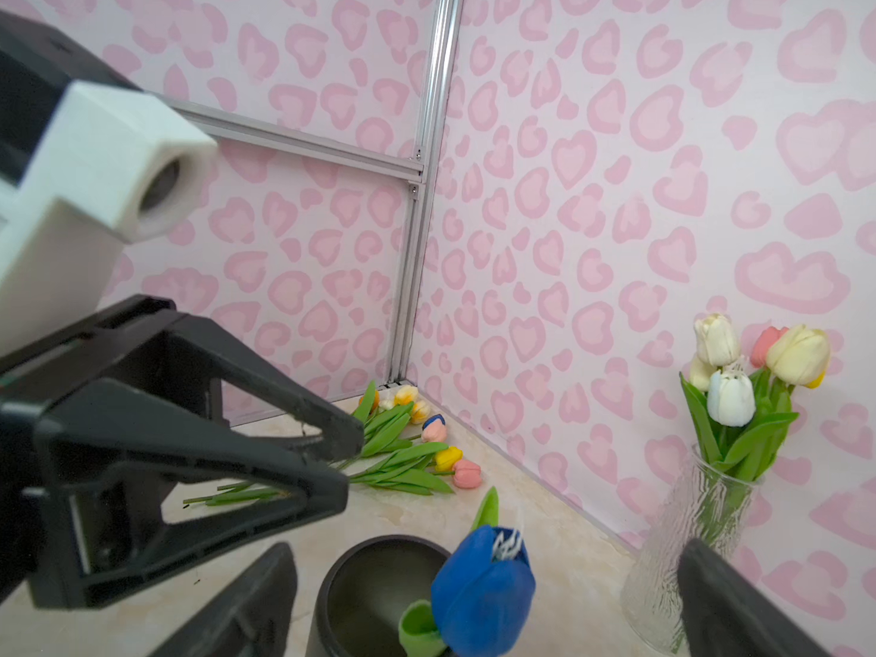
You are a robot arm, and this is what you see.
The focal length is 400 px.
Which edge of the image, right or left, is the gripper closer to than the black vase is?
right
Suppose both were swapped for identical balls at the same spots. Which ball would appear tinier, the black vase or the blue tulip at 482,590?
the black vase
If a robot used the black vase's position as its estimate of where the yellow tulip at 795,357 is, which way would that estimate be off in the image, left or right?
left
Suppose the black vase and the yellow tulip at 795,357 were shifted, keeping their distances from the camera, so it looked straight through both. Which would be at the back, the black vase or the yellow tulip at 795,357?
the yellow tulip
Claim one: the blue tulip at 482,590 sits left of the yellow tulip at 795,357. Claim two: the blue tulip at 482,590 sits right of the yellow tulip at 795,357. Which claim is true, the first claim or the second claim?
the first claim
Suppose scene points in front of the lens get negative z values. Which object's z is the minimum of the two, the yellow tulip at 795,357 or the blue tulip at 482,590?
the yellow tulip
